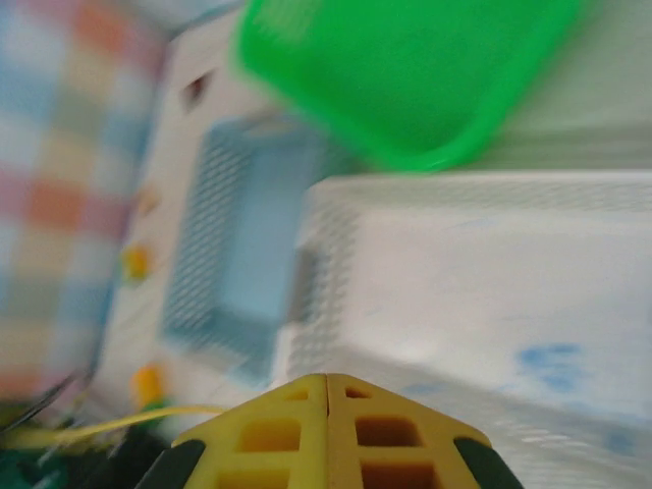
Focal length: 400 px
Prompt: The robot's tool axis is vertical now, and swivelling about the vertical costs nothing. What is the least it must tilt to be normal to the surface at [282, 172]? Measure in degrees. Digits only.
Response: 0

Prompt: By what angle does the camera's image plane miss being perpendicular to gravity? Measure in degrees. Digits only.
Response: 38

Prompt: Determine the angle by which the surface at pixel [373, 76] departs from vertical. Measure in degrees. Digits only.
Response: 89

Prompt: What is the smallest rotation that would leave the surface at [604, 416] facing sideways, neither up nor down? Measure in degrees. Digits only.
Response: 89

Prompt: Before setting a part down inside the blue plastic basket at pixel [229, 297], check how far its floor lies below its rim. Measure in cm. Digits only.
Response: 8.2

